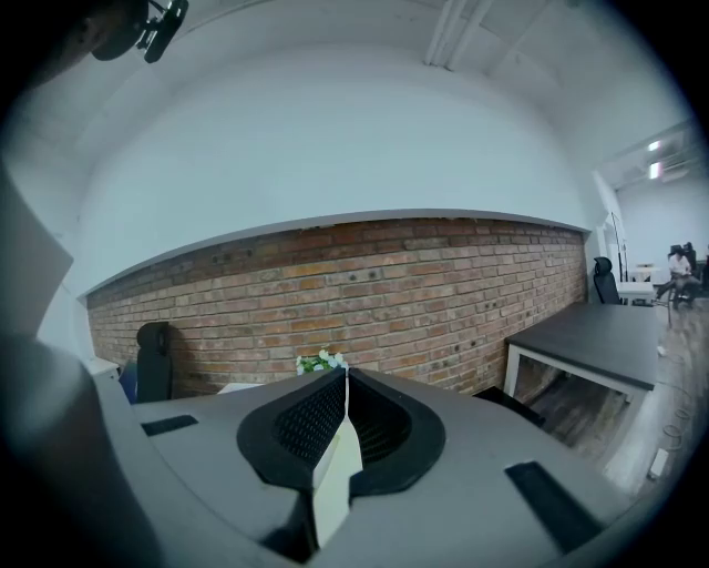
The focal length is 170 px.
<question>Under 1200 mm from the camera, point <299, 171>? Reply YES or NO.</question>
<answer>YES</answer>
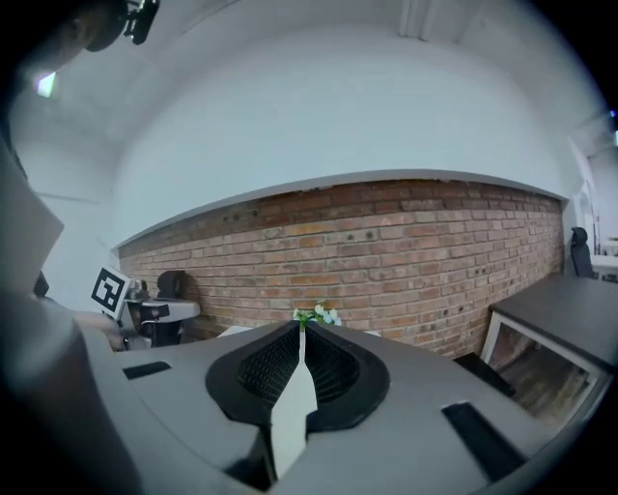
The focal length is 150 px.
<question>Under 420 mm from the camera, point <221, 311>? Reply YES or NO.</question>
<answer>NO</answer>
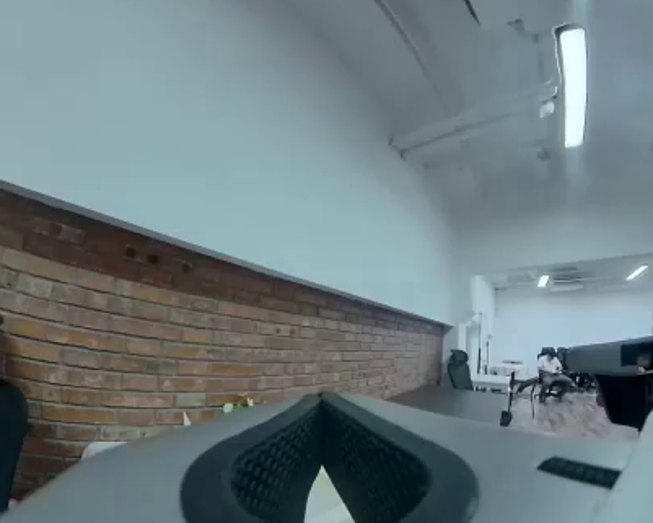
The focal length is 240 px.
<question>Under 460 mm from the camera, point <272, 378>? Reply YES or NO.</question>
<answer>NO</answer>
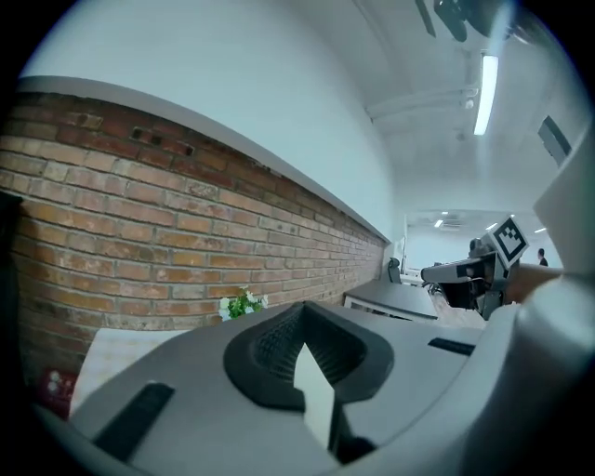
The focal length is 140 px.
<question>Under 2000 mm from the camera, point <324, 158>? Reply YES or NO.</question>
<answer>YES</answer>
